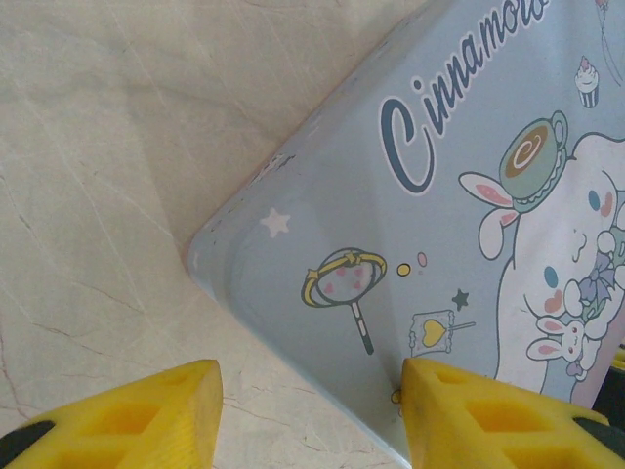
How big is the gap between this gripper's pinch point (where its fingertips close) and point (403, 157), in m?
0.06

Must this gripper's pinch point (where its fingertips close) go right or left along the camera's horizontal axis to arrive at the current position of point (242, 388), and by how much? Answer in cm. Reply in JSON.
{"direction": "left", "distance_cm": 2.6}

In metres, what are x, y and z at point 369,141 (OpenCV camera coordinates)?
(0.015, -0.023, 0.095)

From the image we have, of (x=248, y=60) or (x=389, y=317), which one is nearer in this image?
(x=389, y=317)

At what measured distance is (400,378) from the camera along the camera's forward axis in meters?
0.10

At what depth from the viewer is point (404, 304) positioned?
98mm

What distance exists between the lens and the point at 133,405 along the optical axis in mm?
70

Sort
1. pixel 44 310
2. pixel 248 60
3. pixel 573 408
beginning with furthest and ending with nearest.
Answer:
pixel 248 60
pixel 44 310
pixel 573 408

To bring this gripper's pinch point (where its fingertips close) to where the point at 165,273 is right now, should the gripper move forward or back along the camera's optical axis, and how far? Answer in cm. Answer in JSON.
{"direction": "forward", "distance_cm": 4.6}

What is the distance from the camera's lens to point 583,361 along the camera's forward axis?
0.14m

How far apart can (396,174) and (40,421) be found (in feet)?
0.29

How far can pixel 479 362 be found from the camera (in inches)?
4.47

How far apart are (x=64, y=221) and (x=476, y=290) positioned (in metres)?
0.13

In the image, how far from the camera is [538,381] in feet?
0.42

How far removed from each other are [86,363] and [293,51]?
14.4cm

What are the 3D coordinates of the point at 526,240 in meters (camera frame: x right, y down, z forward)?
(0.075, 0.002, 0.129)

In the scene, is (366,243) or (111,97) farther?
(111,97)

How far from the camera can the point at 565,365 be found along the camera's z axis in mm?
135

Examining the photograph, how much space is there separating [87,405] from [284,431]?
0.11 metres

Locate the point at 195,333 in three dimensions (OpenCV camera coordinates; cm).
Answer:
(-4.2, 3.7, 14.3)

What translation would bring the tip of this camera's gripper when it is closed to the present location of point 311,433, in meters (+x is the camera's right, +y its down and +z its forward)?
(0.001, 0.050, 0.071)

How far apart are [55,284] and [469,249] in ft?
0.43

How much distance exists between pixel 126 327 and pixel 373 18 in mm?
172

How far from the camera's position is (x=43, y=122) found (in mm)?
123

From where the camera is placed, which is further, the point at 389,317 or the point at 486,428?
the point at 389,317

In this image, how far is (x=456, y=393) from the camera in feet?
0.23

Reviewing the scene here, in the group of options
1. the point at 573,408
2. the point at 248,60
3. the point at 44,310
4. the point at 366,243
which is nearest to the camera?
the point at 573,408
